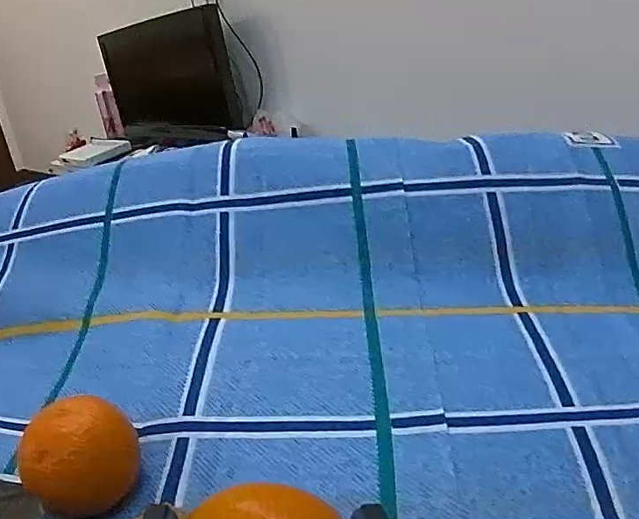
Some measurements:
The point at (133, 53) has a depth from the camera of 1.92 metres.
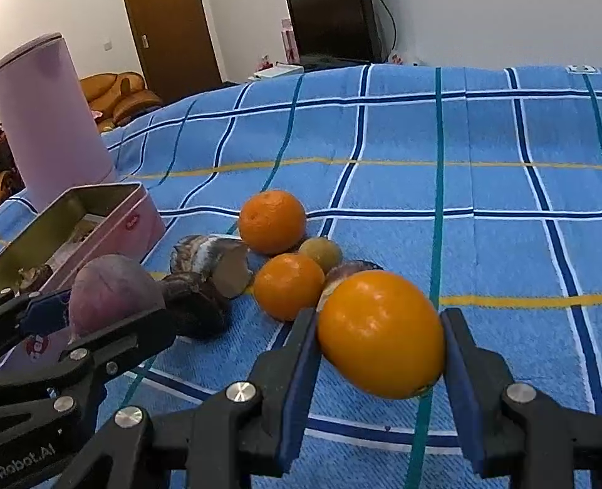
The orange seen at (381, 332) has a depth from the camera of 0.10 metres.
